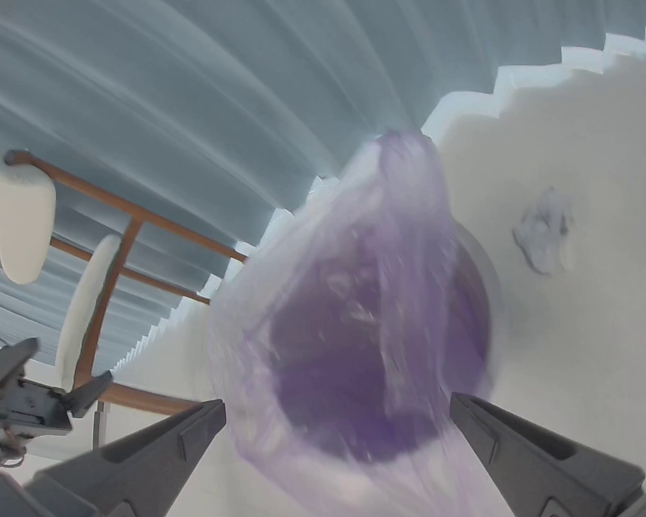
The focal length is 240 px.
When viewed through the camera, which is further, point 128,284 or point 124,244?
point 128,284

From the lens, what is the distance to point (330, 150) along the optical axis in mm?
566

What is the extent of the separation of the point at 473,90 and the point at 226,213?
73.4cm

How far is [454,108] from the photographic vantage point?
0.51 metres

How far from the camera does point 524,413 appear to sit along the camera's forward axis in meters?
0.22

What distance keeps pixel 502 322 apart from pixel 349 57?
0.56 meters

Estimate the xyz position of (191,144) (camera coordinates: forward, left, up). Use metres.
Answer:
(0.595, 0.355, 0.312)

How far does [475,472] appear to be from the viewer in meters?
0.22

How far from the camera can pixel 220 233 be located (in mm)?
786

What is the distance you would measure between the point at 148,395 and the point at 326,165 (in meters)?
0.64

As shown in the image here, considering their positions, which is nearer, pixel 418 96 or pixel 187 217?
pixel 418 96

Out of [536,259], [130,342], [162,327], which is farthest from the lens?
[130,342]

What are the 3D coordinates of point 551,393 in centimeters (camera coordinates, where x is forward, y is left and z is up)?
(20.6, -29.6, -16.8)

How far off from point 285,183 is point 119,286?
0.86 m

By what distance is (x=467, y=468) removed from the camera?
227mm

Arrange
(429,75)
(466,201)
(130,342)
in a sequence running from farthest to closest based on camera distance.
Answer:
(130,342), (429,75), (466,201)

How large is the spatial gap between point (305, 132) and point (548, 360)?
608 millimetres

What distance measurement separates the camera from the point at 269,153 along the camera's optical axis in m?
0.59

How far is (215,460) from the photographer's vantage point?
0.56 metres

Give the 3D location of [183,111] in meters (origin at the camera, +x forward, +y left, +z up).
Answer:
(0.442, 0.296, 0.313)

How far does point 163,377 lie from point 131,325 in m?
0.44

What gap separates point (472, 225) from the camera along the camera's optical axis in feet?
1.26
